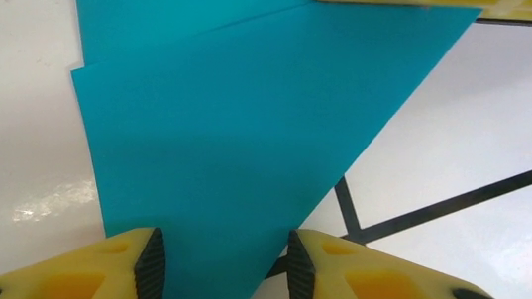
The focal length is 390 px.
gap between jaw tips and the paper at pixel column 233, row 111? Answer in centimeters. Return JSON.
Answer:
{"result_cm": 3.4}
